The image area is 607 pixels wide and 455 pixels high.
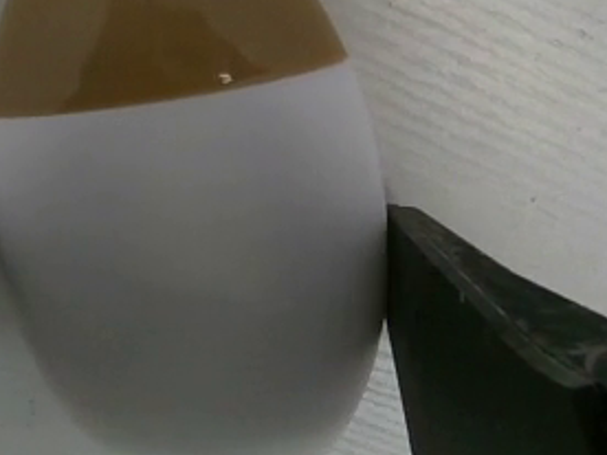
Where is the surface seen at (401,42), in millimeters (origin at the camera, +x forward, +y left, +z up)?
(147, -16, 31)

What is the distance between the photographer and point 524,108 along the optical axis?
15.3 cm

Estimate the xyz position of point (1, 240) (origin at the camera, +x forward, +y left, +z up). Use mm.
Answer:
(133, 48, -2)

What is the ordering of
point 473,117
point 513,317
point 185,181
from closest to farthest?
point 513,317 → point 185,181 → point 473,117

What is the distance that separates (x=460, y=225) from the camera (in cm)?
15.9

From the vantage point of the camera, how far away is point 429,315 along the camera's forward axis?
122 mm

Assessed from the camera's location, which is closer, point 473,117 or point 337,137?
point 337,137

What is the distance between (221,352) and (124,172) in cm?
3.2

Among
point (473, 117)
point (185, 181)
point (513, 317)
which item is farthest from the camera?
point (473, 117)

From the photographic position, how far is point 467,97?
0.151m

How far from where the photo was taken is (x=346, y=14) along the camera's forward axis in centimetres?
14.4

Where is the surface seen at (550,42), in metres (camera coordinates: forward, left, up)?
(0.150, -0.042, 0.032)

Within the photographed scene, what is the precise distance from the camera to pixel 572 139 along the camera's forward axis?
0.512ft

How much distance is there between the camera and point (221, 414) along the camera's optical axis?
140 millimetres

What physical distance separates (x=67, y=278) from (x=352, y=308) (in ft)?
0.147

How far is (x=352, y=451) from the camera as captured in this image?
171 millimetres

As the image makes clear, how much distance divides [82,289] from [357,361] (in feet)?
0.151

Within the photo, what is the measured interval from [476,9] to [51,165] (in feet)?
0.246

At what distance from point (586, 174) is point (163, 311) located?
0.258 feet

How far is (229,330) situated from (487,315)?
0.155ft

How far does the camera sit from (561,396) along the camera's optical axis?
3.15 inches

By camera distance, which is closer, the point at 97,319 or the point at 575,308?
the point at 575,308

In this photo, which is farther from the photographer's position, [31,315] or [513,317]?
[31,315]
